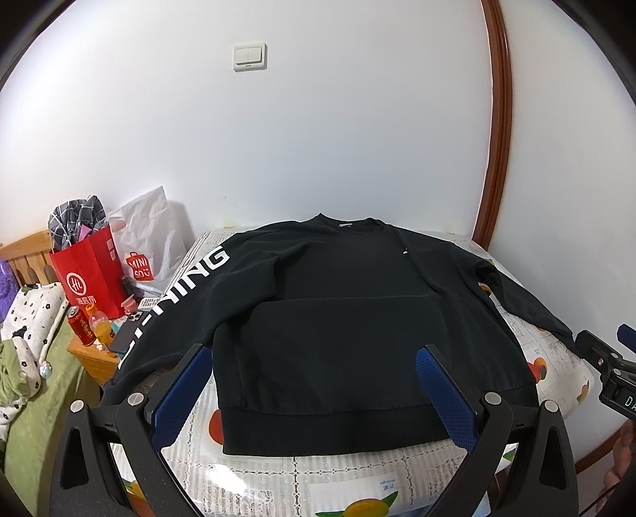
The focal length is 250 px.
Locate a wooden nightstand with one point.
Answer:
[92, 362]

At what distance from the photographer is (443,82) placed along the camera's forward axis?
0.50 meters

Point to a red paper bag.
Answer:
[90, 274]

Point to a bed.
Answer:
(28, 358)

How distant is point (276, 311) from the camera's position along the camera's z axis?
0.38 meters

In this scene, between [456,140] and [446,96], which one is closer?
[446,96]

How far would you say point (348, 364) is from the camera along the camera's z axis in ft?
1.01

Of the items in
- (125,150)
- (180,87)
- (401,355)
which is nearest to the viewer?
(401,355)

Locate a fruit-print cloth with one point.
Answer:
(318, 481)

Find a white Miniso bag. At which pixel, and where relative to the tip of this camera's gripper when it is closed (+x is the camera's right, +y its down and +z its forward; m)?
(147,238), offset (-0.477, -0.138, 0.443)

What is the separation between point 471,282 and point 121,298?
0.97 m

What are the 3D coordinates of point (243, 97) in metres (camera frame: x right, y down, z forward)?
(-0.197, -0.484, 0.517)

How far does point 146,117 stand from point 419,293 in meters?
0.89

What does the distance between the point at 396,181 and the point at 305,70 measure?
428mm

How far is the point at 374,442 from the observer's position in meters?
0.22

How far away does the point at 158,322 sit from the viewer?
0.36 m

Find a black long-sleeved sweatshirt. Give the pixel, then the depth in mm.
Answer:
(342,318), 377 mm

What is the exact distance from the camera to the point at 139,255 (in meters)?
0.59

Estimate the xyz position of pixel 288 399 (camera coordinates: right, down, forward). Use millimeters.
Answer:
(-32, 147, 264)

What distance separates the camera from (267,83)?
19.80 inches

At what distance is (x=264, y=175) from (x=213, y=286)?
1.240 feet

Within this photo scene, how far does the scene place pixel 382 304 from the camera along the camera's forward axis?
40.6 cm

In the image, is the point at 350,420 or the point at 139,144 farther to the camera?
the point at 139,144
